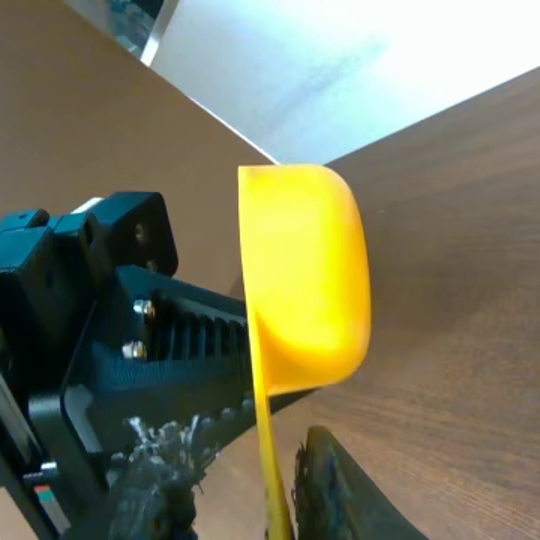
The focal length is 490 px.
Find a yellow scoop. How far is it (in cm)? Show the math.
Location: (302, 230)
Endpoints: (250, 354), (367, 343)
Size in the image = sqrt((367 - 250)**2 + (354 - 343)**2) = 118 px
Real size ~ 2.7 cm
Depth = focal length * real size / size in the image = 490 * 2.7 / 118 = 11.2 cm
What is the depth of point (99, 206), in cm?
19.2
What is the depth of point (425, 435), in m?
0.36
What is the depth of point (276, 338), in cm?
10.8
